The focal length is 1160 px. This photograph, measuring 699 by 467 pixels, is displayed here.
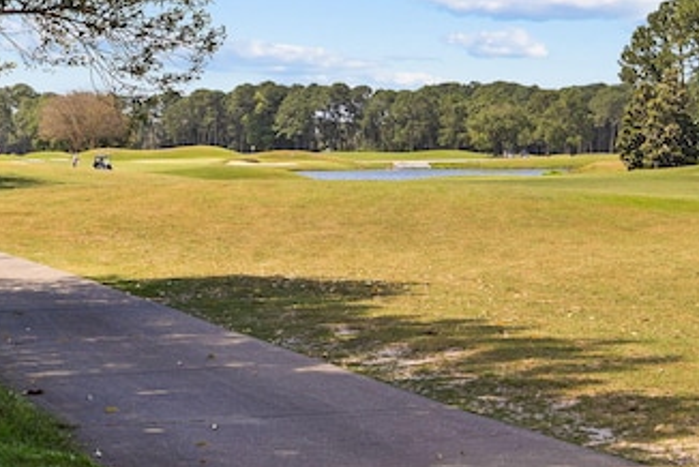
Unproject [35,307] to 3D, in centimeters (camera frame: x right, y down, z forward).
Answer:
(-440, 103, 1670)

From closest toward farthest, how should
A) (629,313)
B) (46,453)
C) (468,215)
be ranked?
(46,453), (629,313), (468,215)

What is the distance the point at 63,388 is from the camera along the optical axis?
1092 cm

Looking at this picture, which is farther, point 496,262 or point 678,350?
point 496,262

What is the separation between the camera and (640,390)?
1092cm

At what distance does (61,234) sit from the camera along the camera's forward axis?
3096 cm

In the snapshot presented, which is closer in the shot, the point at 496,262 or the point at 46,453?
the point at 46,453

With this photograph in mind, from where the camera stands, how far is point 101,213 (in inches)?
1443

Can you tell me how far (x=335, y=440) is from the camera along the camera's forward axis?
29.1 ft

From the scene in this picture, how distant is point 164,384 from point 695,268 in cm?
1383

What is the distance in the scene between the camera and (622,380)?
37.5 ft

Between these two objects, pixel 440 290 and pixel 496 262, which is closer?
pixel 440 290

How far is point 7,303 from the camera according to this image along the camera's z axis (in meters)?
17.2

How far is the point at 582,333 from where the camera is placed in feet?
47.7

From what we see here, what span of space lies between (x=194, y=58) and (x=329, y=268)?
19.5 feet

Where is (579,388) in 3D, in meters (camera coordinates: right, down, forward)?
(2.20, 1.48, 11.00)

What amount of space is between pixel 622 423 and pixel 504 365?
2.72m

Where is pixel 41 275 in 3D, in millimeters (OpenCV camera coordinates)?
(-5461, 731, 21115)

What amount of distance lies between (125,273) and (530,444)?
1453 centimetres

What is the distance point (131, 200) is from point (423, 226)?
12.7 meters

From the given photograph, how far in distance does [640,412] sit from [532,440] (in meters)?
1.57

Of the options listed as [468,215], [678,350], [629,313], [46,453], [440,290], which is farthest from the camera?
[468,215]

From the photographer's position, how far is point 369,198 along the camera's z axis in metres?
38.1
